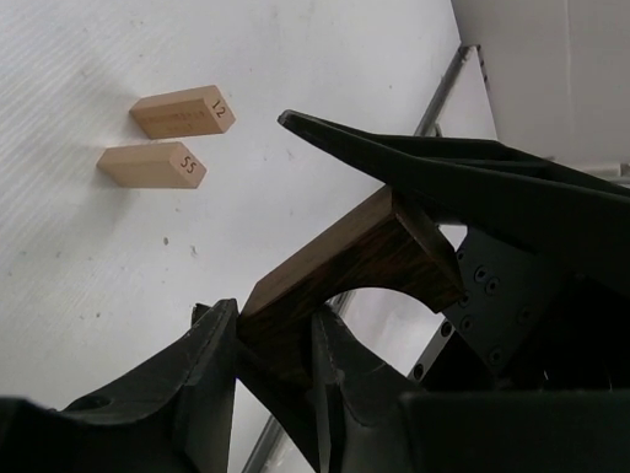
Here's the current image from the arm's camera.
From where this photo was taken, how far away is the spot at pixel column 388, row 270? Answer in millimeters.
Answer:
123
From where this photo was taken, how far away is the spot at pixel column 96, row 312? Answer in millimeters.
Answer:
303
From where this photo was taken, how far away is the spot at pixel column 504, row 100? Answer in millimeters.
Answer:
852
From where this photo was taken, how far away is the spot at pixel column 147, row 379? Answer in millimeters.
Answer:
83
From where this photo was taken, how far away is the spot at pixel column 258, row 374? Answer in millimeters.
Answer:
142
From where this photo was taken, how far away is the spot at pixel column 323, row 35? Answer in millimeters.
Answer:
477
